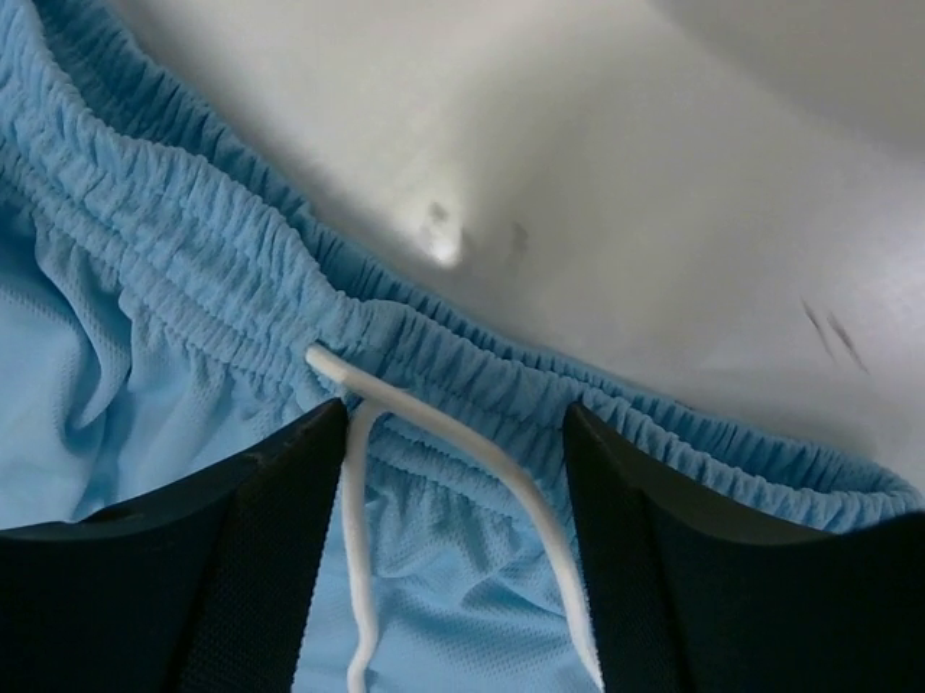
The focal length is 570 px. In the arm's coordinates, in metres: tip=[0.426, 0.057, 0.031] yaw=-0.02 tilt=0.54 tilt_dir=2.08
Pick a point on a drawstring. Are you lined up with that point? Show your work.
Drawstring: at (383, 397)
Where the gripper would land: (453, 415)
Gap right in the image ≈ -0.015 m
Gap up in the image ≈ 0.008 m
Image right, in the arm's axes = (cos(yaw), sin(yaw)) = (cos(-0.02), sin(-0.02)) = (1.000, -0.020)
Image up, in the arm's axes = (-sin(yaw), cos(yaw)) = (0.020, 1.000)
Move = gap right · image right + gap up · image up = -0.015 · (1.000, -0.020) + 0.008 · (0.020, 1.000) = (-0.015, 0.008) m
New position = tip + move = (0.426, 0.057) + (-0.015, 0.008) = (0.411, 0.065) m
Length of the move = √((-0.015)² + 0.008²) = 0.017 m
Lined up (within 0.02 m)? 0.017 < 0.02, so yes
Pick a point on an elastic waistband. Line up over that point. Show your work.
Elastic waistband: at (126, 162)
Where the gripper would land: (453, 415)
Gap right in the image ≈ -0.082 m
Gap up in the image ≈ 0.062 m
Image right, in the arm's axes = (cos(yaw), sin(yaw)) = (cos(-0.02), sin(-0.02)) = (1.000, -0.020)
Image up, in the arm's axes = (-sin(yaw), cos(yaw)) = (0.020, 1.000)
Move = gap right · image right + gap up · image up = -0.082 · (1.000, -0.020) + 0.062 · (0.020, 1.000) = (-0.081, 0.064) m
New position = tip + move = (0.426, 0.057) + (-0.081, 0.064) = (0.345, 0.121) m
Length of the move = √((-0.081)² + 0.064²) = 0.103 m
Lined up before the move (within 0.02 m)? 0.103 ≥ 0.02, so no
